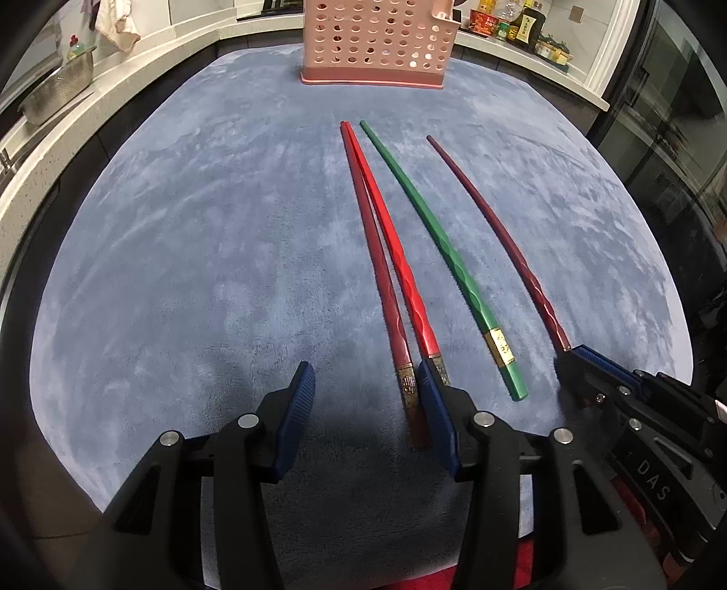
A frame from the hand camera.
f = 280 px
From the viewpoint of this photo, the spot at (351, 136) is 20.0 centimetres away.
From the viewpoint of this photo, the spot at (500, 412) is 11.7 centimetres away.
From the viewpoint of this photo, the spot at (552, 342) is 13.7 centimetres away.
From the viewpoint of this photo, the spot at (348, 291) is 14.0 centimetres away.
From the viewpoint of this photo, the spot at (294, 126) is 20.6 centimetres away.
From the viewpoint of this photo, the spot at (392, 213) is 16.6 centimetres away.
